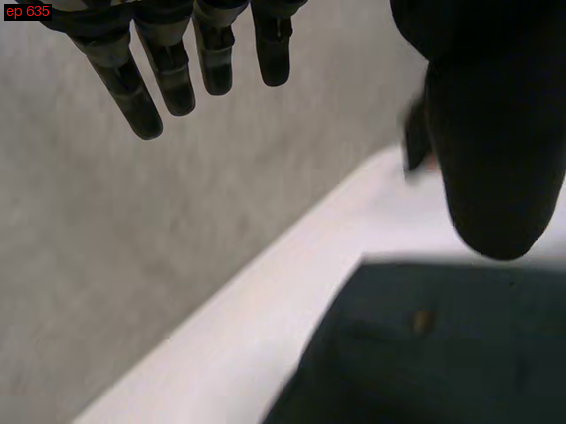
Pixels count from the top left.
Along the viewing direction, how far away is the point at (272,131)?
75.3 cm or so.
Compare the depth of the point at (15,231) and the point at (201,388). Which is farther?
Probably the point at (15,231).
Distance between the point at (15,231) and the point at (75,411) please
I get 28.2 cm.
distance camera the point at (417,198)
It's 54.6 cm away.
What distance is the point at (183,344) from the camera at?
54.1 cm or so.
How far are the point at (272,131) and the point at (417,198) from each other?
approx 35.0 cm
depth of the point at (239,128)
Close to 70.6 cm.
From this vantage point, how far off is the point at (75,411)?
That's 51.8 cm.
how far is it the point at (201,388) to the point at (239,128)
I get 48.3 cm.
